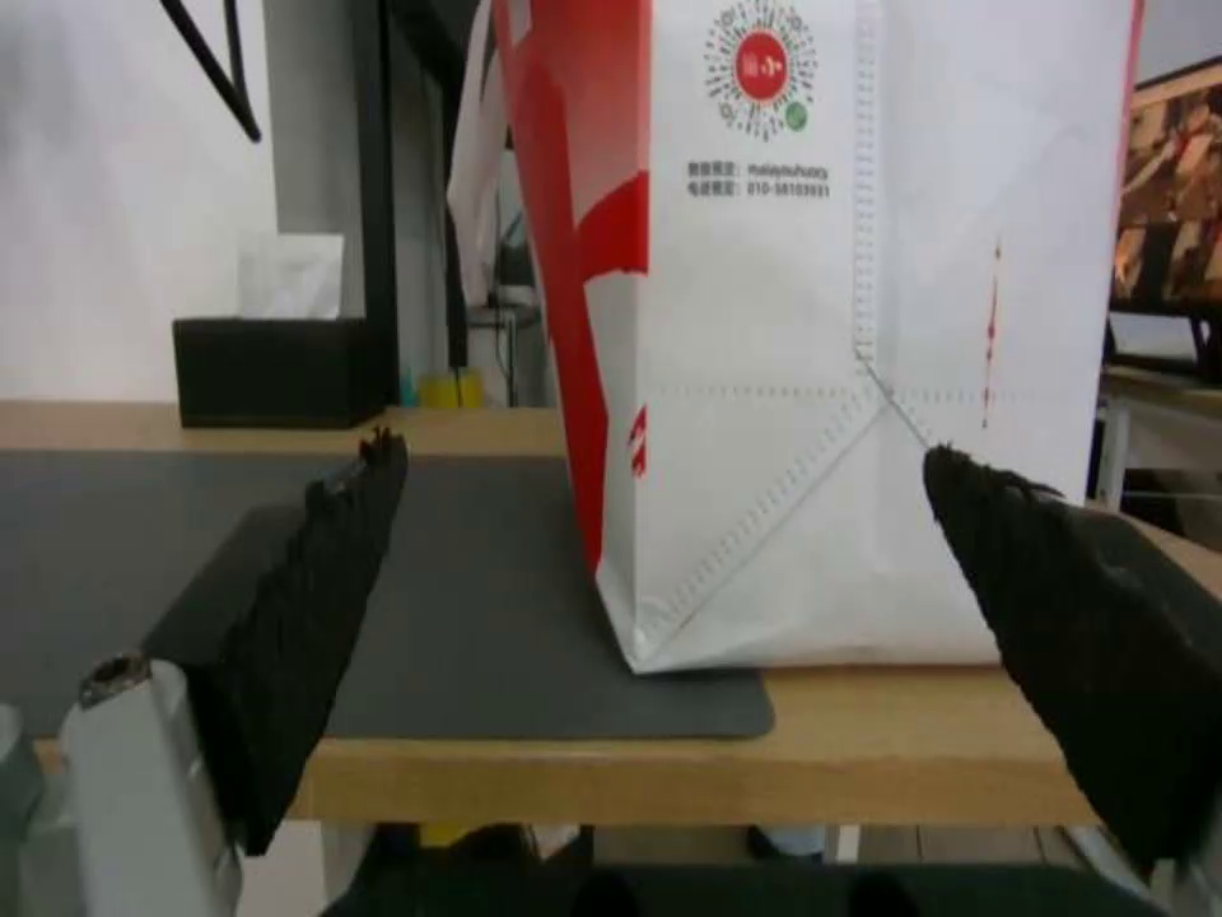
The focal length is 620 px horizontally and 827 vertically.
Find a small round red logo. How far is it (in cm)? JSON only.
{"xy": [760, 65], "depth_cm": 24.4}
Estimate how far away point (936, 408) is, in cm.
25.7
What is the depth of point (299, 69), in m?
0.85
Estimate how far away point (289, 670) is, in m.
0.08
